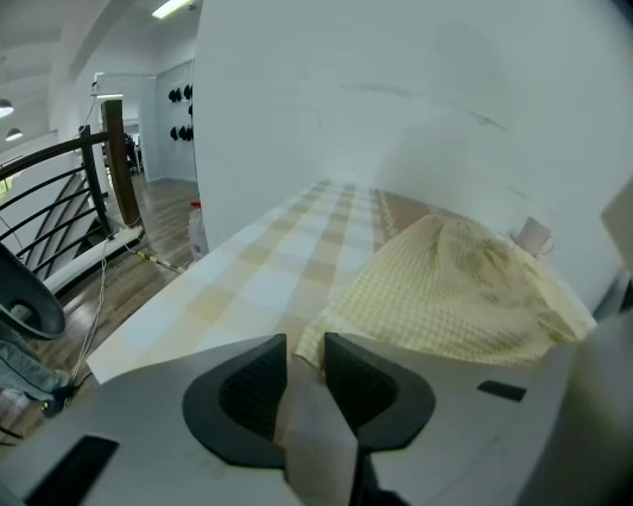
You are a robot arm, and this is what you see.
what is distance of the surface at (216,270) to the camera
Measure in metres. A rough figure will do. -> About 0.16 metres.
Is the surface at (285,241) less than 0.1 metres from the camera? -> Nope
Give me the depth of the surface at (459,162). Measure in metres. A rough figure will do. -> I'd say 0.40 metres.
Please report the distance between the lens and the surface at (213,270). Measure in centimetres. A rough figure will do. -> I'd say 15 centimetres.
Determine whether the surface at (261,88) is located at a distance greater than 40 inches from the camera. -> Nope
